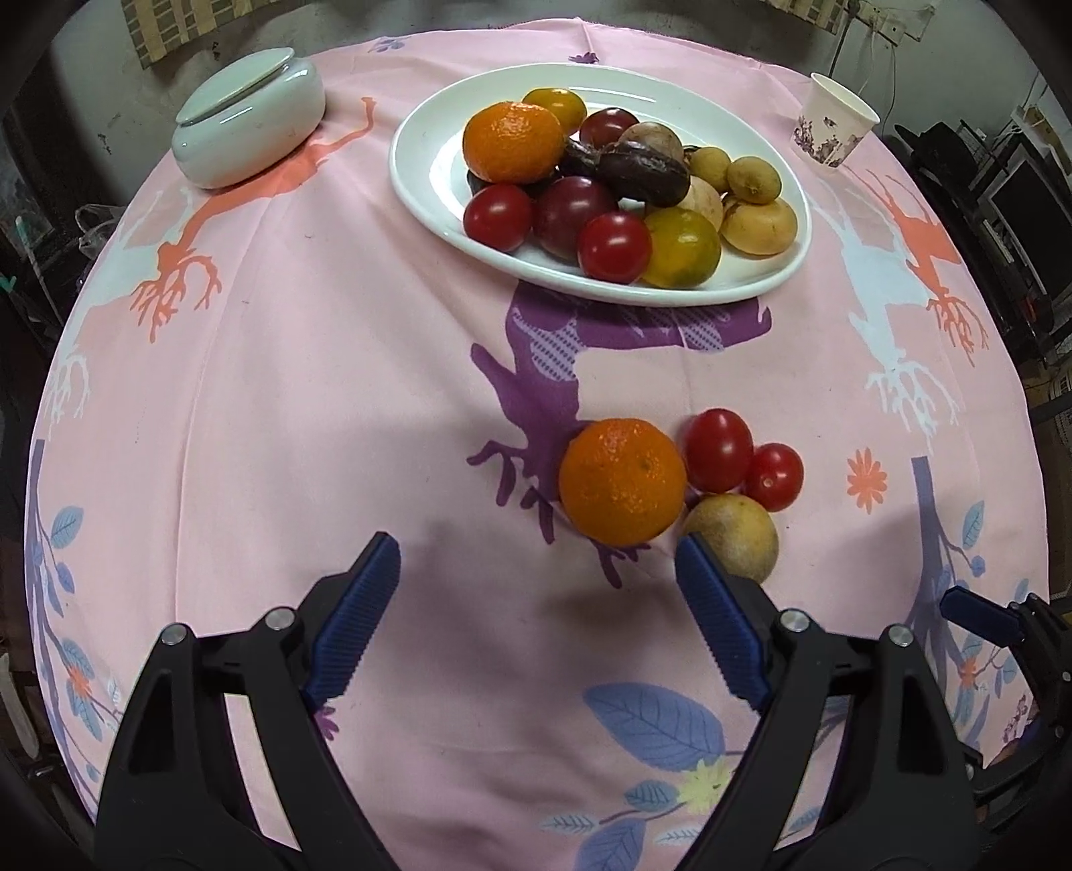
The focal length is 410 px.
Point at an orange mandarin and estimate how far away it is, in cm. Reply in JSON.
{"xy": [622, 480], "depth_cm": 12.8}
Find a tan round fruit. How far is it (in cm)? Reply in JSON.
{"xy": [735, 544], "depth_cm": 12.9}
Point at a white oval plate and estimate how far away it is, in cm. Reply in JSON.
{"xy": [428, 161], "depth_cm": 20.0}
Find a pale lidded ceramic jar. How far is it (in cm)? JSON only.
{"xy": [248, 128], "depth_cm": 18.0}
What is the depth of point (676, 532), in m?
0.15
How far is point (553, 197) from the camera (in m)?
0.16
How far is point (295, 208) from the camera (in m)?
0.20
